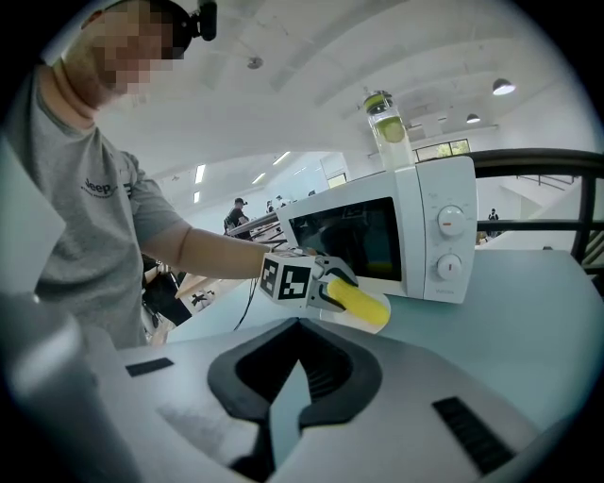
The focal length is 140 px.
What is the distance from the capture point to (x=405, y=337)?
0.186 m

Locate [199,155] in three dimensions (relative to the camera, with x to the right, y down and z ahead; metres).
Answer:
(-1.424, -1.241, 1.539)

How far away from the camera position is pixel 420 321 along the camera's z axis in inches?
7.74

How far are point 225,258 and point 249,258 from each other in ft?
0.167

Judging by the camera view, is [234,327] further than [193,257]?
Yes

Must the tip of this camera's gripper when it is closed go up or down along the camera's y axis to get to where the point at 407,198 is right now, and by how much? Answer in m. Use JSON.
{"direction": "up", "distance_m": 0.120}

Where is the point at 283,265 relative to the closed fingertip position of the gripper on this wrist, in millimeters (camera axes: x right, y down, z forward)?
(-19, -23, 93)

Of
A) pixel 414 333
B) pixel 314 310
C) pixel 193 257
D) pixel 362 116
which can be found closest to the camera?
pixel 414 333

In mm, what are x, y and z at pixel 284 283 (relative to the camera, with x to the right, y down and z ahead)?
(-26, 57, 202)

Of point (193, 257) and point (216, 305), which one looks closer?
point (193, 257)

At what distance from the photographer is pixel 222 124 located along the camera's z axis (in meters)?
1.661

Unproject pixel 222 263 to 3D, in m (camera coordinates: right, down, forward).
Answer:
(-0.165, 0.040, 0.271)

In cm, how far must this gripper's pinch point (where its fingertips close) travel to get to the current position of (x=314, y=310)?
26.1

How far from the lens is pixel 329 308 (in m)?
0.280

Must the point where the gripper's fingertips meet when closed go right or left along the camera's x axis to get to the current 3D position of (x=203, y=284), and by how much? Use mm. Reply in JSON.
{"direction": "left", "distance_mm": 806}

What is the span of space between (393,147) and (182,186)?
514.8 cm

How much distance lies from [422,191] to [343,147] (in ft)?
14.870

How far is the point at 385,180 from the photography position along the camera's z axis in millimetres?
191

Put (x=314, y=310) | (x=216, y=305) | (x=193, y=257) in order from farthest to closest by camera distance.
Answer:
(x=216, y=305) > (x=314, y=310) > (x=193, y=257)

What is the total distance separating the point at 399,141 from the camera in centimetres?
21.1

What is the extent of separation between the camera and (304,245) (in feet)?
1.348

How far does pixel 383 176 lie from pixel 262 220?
1.086 meters

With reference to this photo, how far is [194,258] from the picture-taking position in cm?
25.0

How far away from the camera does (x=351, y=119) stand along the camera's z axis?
3.660 meters

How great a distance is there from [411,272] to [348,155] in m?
4.976

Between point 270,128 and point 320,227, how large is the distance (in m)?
2.867

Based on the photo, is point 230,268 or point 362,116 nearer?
point 230,268
